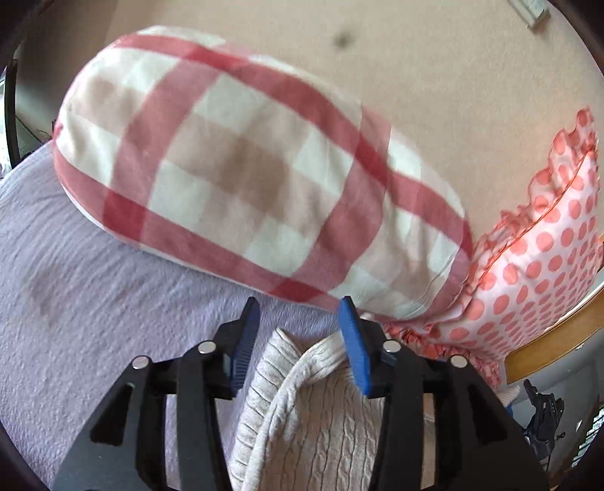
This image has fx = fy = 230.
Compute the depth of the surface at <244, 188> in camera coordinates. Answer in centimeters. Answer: 10.1 cm
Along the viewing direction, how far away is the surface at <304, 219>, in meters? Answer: 0.113 m
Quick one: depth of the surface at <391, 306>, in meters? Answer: 0.149 m
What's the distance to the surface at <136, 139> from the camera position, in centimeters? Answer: 8.0 cm
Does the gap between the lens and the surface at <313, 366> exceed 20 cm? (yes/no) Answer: No
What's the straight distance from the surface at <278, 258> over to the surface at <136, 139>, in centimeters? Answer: 9.5 cm
